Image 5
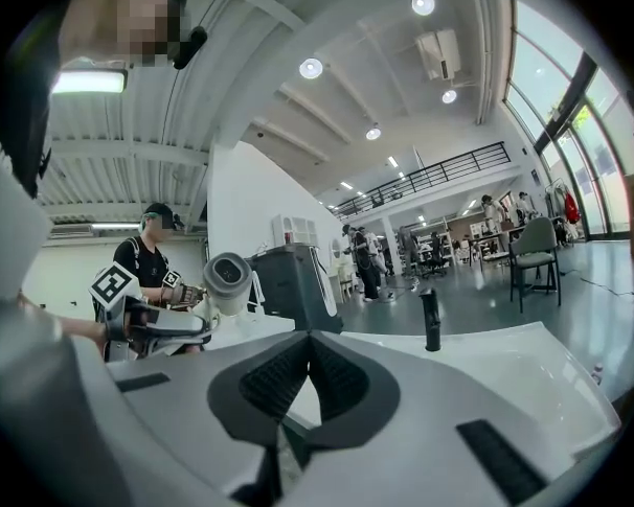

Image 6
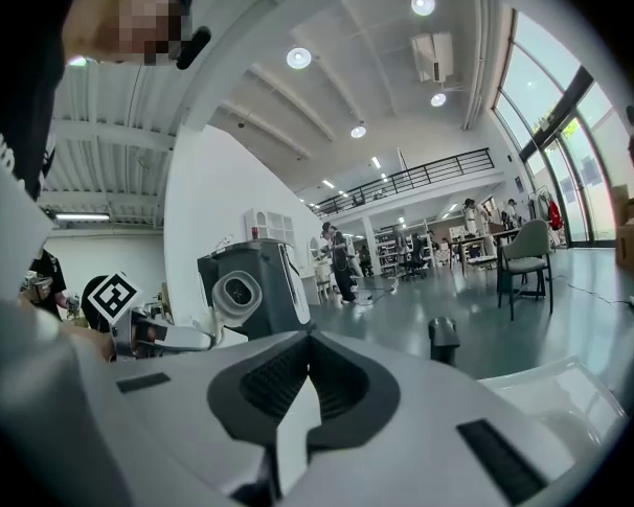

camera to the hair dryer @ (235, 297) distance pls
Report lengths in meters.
0.21

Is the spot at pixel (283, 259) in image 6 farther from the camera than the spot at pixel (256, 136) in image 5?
no

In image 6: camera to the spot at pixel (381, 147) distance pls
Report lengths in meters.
4.56

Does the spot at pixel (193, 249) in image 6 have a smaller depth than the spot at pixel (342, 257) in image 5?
yes

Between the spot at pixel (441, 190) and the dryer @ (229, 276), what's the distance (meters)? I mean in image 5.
5.65

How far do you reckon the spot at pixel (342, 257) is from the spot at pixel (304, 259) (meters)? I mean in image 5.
2.63

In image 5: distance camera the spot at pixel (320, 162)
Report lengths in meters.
5.97

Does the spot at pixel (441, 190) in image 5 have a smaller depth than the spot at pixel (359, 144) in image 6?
yes

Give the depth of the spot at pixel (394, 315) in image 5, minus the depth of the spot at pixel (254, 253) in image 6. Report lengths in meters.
0.69

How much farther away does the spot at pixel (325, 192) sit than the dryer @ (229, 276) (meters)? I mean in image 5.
6.42

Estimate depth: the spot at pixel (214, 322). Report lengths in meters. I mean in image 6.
0.21

